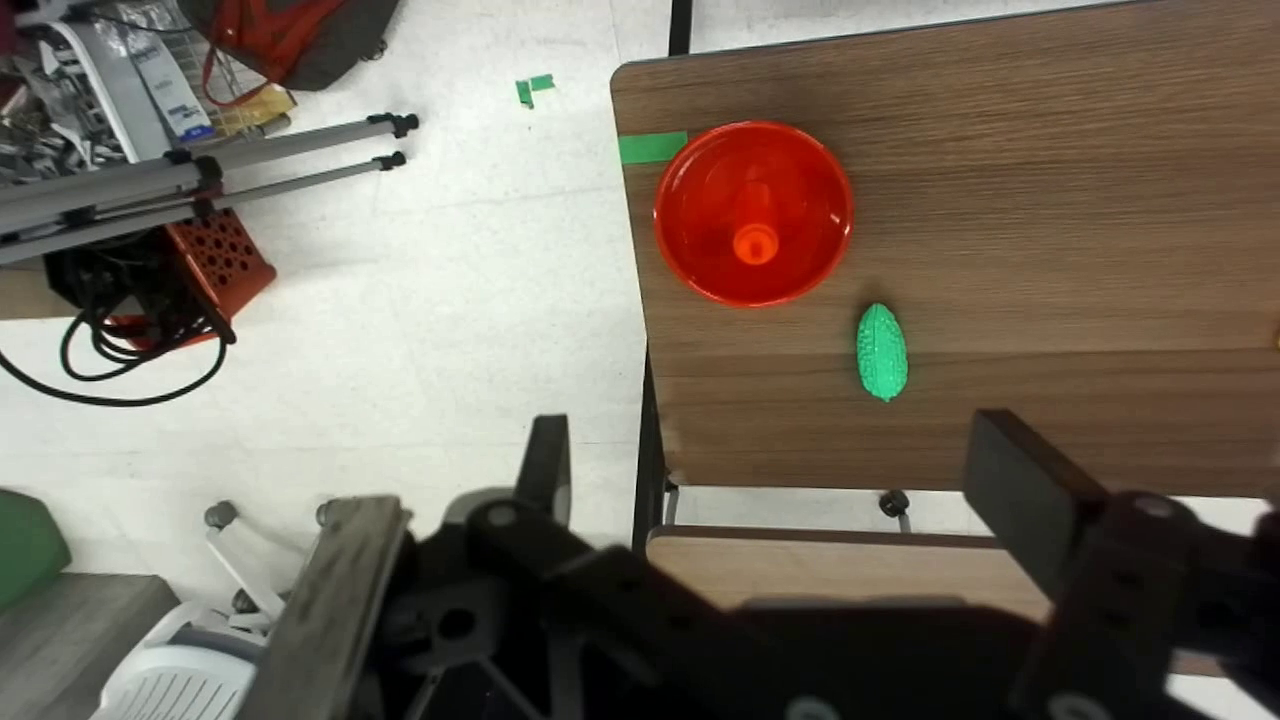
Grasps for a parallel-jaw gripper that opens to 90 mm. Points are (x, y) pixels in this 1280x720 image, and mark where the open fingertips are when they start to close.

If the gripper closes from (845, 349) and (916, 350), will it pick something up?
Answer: Yes

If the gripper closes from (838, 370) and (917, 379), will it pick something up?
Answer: Yes

